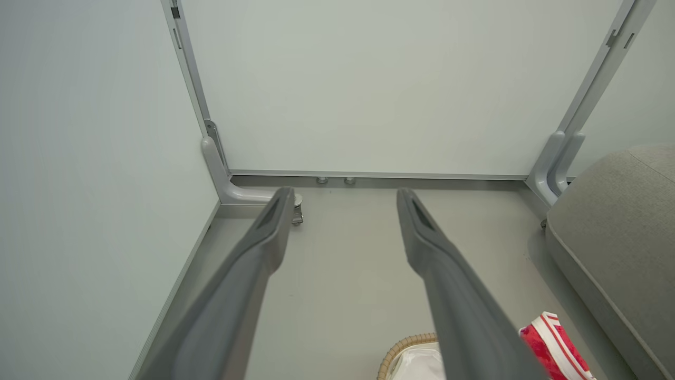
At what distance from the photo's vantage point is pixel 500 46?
587 millimetres

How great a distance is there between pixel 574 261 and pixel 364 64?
2.106 ft

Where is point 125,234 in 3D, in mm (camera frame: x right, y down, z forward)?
(-316, 51, 370)

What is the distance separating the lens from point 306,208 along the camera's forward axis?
2.684 ft

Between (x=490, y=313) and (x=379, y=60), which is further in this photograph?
(x=379, y=60)

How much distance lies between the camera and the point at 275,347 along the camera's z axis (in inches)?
19.88

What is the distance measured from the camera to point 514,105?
676mm

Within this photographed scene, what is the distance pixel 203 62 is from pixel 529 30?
0.769 m

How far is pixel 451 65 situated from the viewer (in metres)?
0.616

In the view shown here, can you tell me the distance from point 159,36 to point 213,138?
333mm

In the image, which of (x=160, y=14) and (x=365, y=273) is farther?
(x=365, y=273)

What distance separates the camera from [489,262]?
665 millimetres

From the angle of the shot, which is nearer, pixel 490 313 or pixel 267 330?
pixel 490 313

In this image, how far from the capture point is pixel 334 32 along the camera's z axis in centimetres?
57.3

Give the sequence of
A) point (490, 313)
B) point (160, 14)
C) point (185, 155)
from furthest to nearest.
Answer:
point (185, 155)
point (160, 14)
point (490, 313)

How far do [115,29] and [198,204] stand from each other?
14.18 inches

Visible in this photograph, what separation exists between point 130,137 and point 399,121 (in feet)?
1.971

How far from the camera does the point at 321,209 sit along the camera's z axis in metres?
0.816

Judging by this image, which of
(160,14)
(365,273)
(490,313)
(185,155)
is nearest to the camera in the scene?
(490,313)

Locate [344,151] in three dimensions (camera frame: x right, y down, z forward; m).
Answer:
(0.021, -0.146, 0.772)

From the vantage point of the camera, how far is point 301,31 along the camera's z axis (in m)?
0.573

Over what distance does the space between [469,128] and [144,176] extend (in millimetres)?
773

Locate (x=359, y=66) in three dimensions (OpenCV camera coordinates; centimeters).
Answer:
(5.4, -32.5, 61.9)
